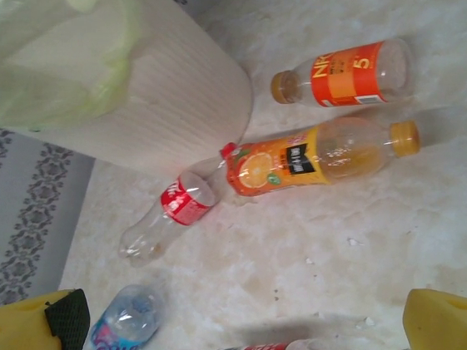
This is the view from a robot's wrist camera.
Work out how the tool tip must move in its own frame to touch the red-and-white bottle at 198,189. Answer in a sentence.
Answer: The fingertips will meet the red-and-white bottle at 198,189 after a gripper-frame move of 6.0 cm left, 12.5 cm down and 32.0 cm forward.
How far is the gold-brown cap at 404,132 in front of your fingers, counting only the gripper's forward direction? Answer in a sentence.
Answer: In the gripper's forward direction, the gap from the tips to the gold-brown cap at 404,132 measures 19.7 cm.
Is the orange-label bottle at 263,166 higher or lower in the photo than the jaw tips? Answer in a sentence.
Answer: In the photo, the orange-label bottle at 263,166 appears higher than the jaw tips.
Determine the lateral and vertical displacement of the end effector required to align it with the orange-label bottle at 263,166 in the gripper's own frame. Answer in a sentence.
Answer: To center the orange-label bottle at 263,166 on the tool axis, the gripper moves 2.1 cm right and 6.6 cm down.
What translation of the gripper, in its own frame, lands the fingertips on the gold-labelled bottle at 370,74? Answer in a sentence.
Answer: In the end effector's frame, the offset from the fingertips to the gold-labelled bottle at 370,74 is 11.7 cm right, 3.2 cm up and 24.3 cm forward.
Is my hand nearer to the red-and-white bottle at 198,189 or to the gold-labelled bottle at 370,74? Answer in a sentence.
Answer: Between the red-and-white bottle at 198,189 and the gold-labelled bottle at 370,74, my fingertips are closest to the gold-labelled bottle.
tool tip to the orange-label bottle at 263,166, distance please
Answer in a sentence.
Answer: From the fingertips, the distance to the orange-label bottle at 263,166 comes to 26.5 cm.
